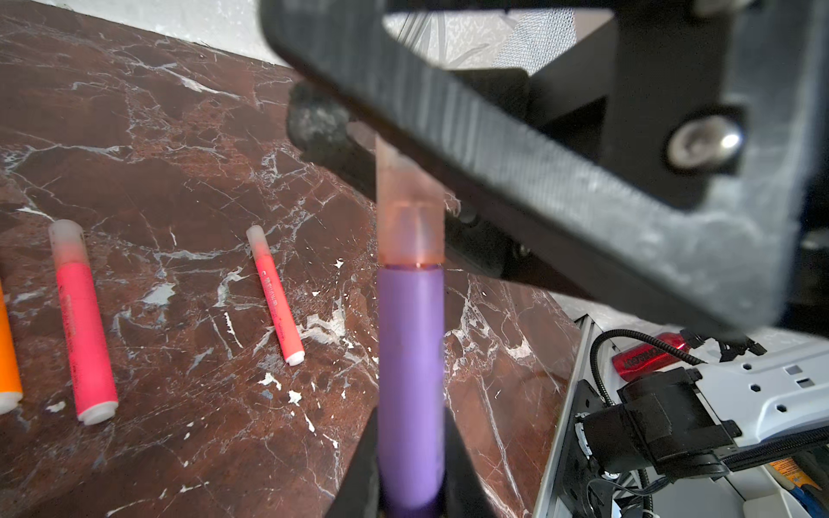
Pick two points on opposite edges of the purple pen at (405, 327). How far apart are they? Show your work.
True size ~ 1.4 cm
Edge pixels: (378, 327), (444, 327)
Size in pixels = 444 - 378 = 66 px
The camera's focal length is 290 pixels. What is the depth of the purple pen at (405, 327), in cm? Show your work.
Distance from the camera = focal length * true size / size in pixels = 290 * 1.4 / 66 = 6.2 cm
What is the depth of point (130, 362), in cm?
18.8
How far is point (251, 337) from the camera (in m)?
0.24
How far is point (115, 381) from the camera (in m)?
0.18
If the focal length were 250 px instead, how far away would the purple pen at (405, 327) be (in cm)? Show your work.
Distance from the camera = focal length * true size / size in pixels = 250 * 1.4 / 66 = 5.3 cm
